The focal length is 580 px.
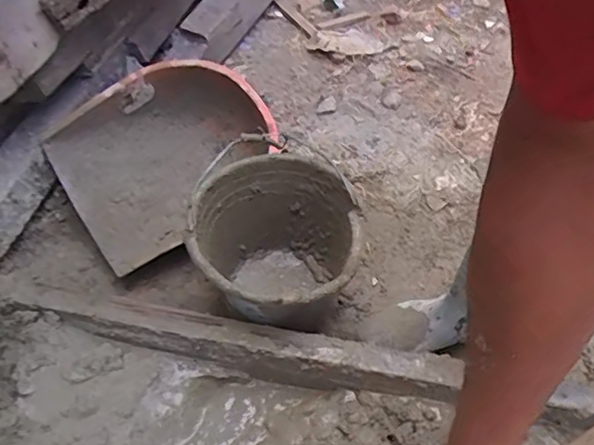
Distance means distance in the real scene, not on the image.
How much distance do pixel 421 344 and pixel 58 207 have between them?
77.8 cm

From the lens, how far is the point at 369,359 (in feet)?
2.76

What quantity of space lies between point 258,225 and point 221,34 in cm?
63.5

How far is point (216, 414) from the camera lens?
879 mm

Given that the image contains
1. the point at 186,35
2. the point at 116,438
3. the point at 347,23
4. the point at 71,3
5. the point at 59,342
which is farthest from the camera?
the point at 347,23

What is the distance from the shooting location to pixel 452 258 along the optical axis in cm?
113.7

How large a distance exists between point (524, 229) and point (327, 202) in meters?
0.68

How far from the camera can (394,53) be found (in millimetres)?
1611

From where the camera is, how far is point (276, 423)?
859 mm

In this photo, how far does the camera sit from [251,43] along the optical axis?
1.62 meters

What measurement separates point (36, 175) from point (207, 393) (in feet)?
1.95

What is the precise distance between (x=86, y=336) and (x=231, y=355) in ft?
0.76

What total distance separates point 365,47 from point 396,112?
0.26 m

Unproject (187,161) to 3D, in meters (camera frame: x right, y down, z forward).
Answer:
(-0.232, -0.129, 1.270)

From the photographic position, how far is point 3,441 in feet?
2.60

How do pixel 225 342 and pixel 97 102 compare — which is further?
pixel 97 102

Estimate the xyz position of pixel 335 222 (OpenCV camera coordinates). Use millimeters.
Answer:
(67, 1, 1012)

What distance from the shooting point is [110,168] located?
123.6 cm

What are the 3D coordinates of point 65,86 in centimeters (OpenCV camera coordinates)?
(-49.9, -29.2, 131.0)

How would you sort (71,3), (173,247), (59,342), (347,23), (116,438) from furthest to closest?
(347,23), (71,3), (173,247), (59,342), (116,438)

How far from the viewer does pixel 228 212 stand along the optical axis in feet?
3.34

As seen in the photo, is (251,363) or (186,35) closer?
(251,363)

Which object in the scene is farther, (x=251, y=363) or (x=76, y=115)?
(x=76, y=115)
